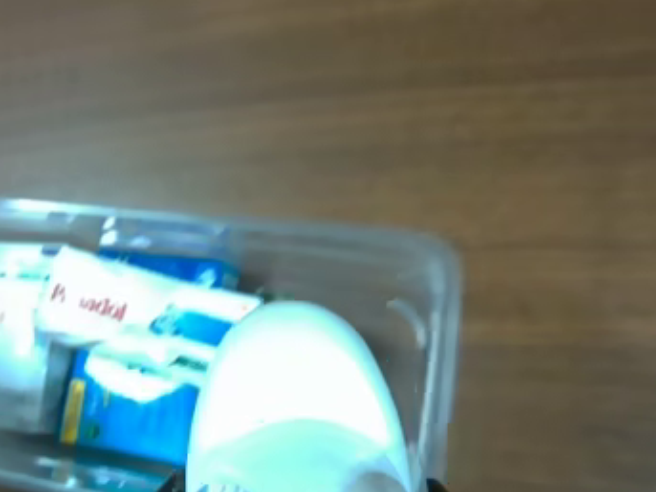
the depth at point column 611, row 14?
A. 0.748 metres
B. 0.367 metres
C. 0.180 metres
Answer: B.
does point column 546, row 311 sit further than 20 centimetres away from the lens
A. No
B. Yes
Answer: B.
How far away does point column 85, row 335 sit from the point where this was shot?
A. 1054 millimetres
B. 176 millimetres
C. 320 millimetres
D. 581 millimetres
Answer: C.
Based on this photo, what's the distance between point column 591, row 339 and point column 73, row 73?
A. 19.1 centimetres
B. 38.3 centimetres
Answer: B.
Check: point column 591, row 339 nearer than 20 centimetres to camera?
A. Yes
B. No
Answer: B.
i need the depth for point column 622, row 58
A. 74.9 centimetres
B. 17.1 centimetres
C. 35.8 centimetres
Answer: C.
